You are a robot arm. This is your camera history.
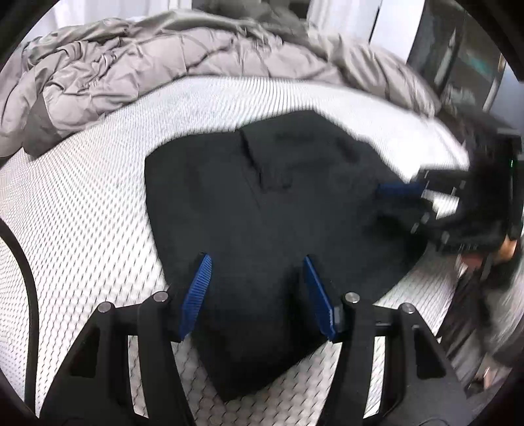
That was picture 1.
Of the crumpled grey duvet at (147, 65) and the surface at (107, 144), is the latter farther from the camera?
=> no
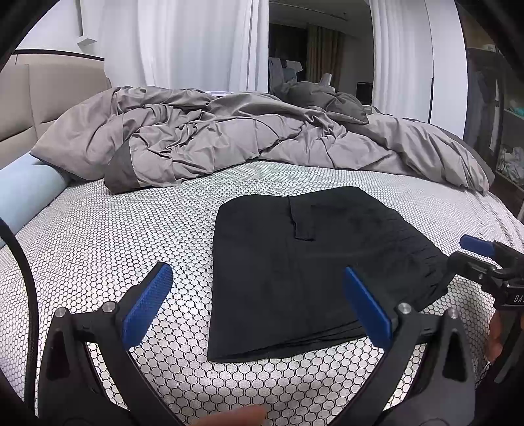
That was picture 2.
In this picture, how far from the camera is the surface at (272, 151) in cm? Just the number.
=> 71.0
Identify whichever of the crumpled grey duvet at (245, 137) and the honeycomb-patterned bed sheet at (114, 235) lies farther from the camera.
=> crumpled grey duvet
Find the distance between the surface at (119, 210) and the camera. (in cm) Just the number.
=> 38.4
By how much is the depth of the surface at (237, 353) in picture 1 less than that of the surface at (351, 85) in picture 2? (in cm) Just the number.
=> 338.1
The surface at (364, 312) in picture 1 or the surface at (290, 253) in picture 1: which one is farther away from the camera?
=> surface at (290, 253) in picture 1
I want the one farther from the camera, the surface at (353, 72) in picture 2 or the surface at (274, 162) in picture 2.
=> surface at (353, 72) in picture 2
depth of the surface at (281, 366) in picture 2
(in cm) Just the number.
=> 14.0
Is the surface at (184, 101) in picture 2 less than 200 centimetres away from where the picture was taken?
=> yes
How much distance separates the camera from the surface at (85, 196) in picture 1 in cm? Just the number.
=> 19.6
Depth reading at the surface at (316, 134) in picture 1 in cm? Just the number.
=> 25.3
